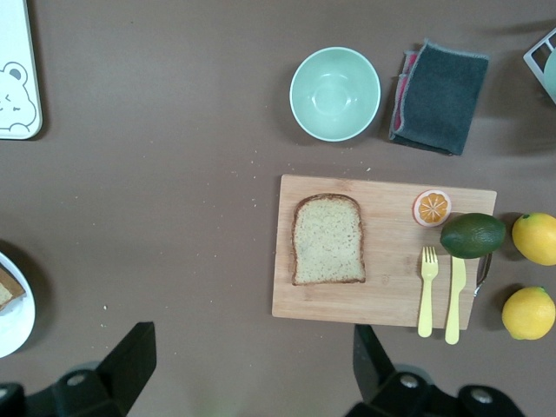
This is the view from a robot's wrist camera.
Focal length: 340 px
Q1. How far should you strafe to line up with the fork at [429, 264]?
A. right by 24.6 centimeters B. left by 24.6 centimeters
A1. A.

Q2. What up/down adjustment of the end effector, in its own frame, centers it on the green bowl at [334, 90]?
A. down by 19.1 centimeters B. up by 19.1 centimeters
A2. B.

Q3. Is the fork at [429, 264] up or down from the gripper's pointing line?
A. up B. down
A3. B.

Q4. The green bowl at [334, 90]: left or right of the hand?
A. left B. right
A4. B.

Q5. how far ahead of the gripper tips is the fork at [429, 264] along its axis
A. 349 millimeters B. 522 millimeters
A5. A.

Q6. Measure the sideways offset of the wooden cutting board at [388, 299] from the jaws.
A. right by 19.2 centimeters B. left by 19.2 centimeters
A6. A.

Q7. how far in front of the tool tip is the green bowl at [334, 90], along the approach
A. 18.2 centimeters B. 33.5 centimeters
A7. B.

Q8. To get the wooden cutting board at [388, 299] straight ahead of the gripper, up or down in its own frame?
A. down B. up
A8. A.

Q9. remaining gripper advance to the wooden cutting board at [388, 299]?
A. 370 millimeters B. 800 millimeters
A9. A.

